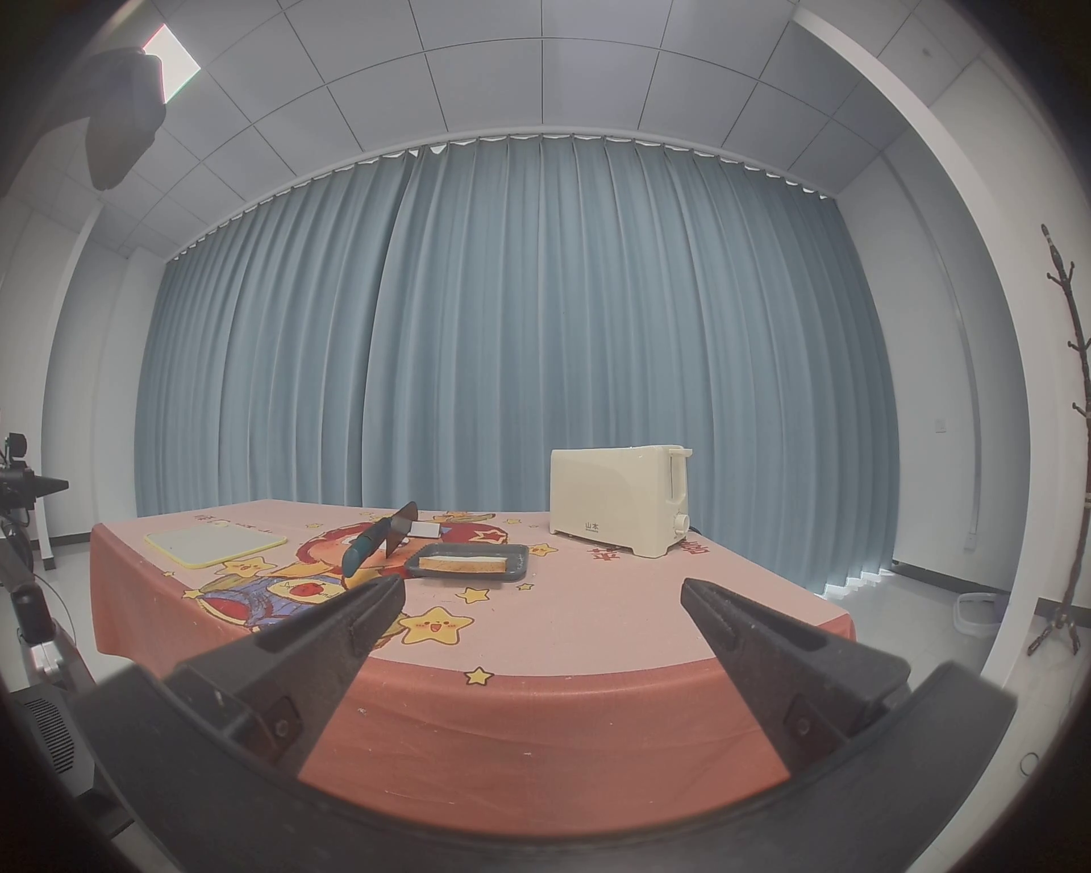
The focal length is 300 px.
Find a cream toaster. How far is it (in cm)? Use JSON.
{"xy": [620, 500], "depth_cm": 45.1}
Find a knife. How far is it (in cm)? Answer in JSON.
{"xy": [369, 540], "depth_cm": 30.1}
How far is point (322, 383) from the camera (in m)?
1.224
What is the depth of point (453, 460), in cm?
121.6
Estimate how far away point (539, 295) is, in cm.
126.3
